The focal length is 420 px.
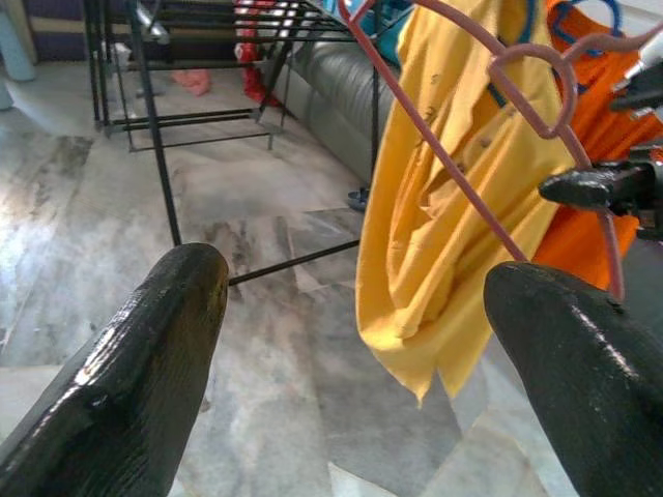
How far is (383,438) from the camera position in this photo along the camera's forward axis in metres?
0.84

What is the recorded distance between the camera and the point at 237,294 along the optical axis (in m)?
1.01

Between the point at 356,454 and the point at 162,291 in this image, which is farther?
the point at 356,454

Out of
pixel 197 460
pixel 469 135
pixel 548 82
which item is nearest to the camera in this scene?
pixel 548 82

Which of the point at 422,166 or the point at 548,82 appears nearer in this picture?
the point at 548,82

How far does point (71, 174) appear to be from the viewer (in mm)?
1214

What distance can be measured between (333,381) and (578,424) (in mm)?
876

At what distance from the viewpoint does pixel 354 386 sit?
0.91 metres

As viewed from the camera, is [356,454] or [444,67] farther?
[356,454]

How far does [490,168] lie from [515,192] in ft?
0.13

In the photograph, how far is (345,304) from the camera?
3.489 feet

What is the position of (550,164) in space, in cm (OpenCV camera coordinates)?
(23.4, -9.0, 45.4)

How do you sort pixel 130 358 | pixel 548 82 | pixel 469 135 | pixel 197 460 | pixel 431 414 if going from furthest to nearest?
1. pixel 431 414
2. pixel 197 460
3. pixel 469 135
4. pixel 548 82
5. pixel 130 358

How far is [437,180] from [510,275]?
1.660ft

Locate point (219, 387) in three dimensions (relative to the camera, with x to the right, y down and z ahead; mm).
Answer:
(-229, 280, 841)

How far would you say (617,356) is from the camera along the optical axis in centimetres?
6.1

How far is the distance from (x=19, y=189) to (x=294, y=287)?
78.8cm

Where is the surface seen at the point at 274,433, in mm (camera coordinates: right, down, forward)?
(-114, 353, 799)

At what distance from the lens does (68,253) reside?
100.7 cm

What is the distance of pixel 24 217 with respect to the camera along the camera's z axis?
105.8 centimetres

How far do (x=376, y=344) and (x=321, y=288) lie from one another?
36.3 cm

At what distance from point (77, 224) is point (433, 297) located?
3.085ft

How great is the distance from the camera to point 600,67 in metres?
0.57
